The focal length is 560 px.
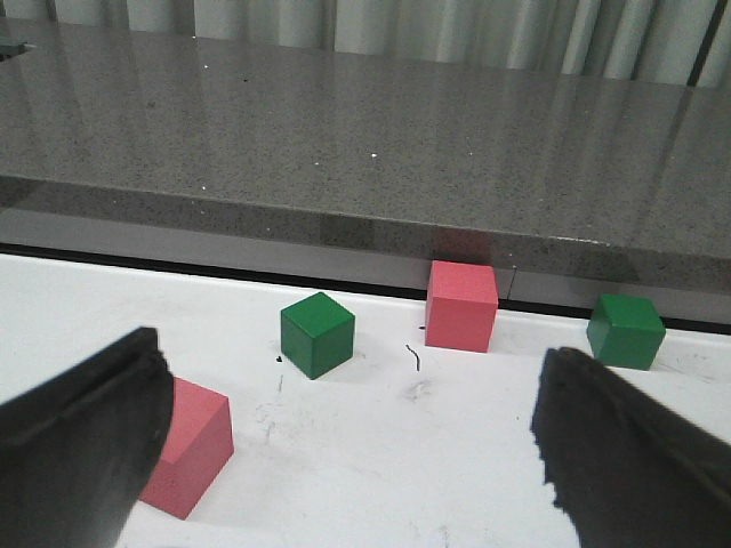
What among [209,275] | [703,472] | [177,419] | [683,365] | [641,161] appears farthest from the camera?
[641,161]

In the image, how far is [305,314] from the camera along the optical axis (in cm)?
49.2

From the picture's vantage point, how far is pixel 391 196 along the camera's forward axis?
0.591 meters

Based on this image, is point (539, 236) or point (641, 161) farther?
point (641, 161)

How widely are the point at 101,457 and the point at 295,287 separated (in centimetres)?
52.3

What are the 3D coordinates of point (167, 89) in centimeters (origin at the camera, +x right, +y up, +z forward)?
(-29.2, 23.3, 82.7)

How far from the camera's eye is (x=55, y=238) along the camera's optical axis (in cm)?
61.5

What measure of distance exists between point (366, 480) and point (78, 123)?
55.9 centimetres

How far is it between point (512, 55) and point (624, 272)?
2.085 ft

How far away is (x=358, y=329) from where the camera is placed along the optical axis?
21.78 inches

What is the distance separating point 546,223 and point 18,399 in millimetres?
540

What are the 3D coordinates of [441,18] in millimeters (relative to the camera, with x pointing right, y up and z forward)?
(138, 423, 1036)

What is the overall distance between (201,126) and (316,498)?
1.628ft

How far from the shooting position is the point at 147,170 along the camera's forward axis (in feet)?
1.978

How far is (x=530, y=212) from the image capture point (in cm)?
57.9

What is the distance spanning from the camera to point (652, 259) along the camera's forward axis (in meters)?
0.538

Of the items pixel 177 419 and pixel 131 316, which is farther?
pixel 131 316

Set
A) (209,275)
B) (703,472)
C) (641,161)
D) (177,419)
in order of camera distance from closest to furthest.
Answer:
(703,472), (177,419), (209,275), (641,161)

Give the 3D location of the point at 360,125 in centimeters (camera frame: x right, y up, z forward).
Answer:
(-0.8, 16.8, 76.1)

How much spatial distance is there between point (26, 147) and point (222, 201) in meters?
0.254

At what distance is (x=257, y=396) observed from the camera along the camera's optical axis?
1.555 feet

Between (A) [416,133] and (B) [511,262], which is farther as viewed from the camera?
(A) [416,133]

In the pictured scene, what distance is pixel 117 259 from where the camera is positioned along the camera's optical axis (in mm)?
622
